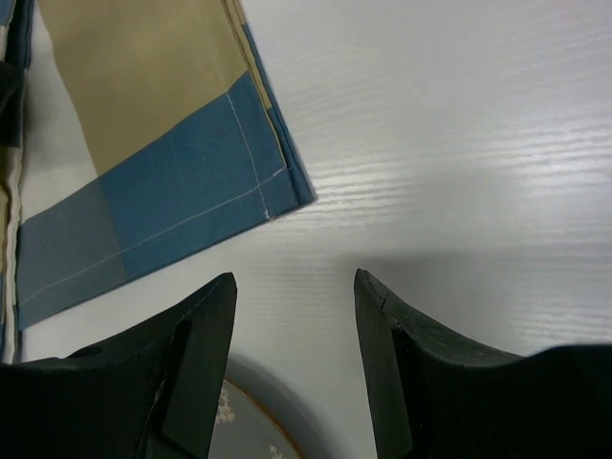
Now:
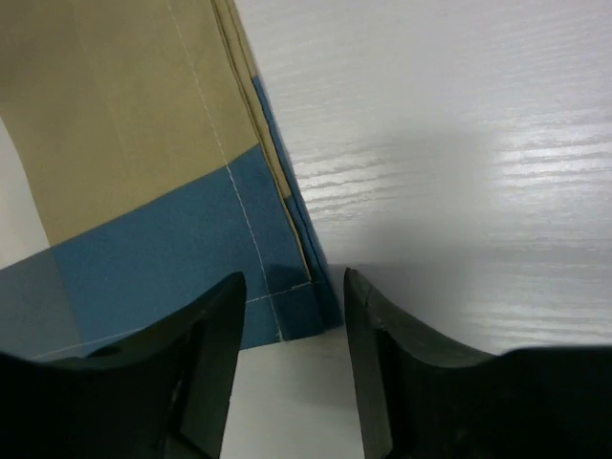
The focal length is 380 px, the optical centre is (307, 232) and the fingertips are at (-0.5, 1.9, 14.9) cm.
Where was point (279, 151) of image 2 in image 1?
[262, 75]
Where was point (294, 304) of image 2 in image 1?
[275, 187]
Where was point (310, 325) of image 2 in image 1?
[287, 201]
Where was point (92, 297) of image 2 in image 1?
[129, 212]
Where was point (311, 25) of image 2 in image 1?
out of view
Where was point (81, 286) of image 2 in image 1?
[121, 204]
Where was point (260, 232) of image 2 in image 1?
[251, 139]
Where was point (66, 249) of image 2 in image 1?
[110, 176]
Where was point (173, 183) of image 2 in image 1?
[188, 110]
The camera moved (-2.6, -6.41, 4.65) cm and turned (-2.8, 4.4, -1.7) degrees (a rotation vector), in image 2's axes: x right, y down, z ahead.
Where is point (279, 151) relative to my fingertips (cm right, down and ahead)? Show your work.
In image 1: (262, 75)
Lens distortion: small
Corrected for the turn = (262, 75) rotated by (2.8, -4.4, 1.7) degrees = (236, 49)
Shift in y = 49 - 151 = -102 px
Pixels from centre = 49 - 232 = -183 px
Depth = (focal length × move down - pixels from centre × move ahead) / shift = (380 × (-6.41) - (-183) × 4.65) / (-102) = (-2435.8 - (-850.95)) / (-102) = -1584.85 / (-102) = 15.5 cm
Right of the camera = (x - centre x) × depth / focal length = (279 - 307) × 15.5 / 380 = -1.1 cm
Down from the camera = (y - centre y) × depth / focal length = (151 - 232) × 15.5 / 380 = -3.3 cm
Offset = (right, down, depth) - fingertips = (-1.1, -3.3, 15.5) - (-0.5, 1.9, 14.9) = (-0.6, -5.2, 0.6) cm
Would closing now pinch that exact spot? no
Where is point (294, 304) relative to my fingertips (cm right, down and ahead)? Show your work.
In image 1: (275, 187)
Lens distortion: small
Corrected for the turn = (275, 187) rotated by (2.8, -4.4, 1.7) degrees = (247, 166)
Shift in y = 166 - 304 = -138 px
Pixels from centre = 166 - 232 = -66 px
Depth = (focal length × move down - pixels from centre × move ahead) / shift = (380 × (-6.41) - (-66) × 4.65) / (-138) = (-2435.8 - (-306.9)) / (-138) = -2128.9 / (-138) = 15.4 cm
Right of the camera = (x - centre x) × depth / focal length = (294 - 307) × 15.4 / 380 = -0.5 cm
Down from the camera = (y - centre y) × depth / focal length = (304 - 232) × 15.4 / 380 = 2.9 cm
Offset = (right, down, depth) - fingertips = (-0.5, 2.9, 15.4) - (-0.5, 1.9, 14.9) = (0.0, 1.0, 0.5) cm
Would closing now pinch that exact spot? maybe
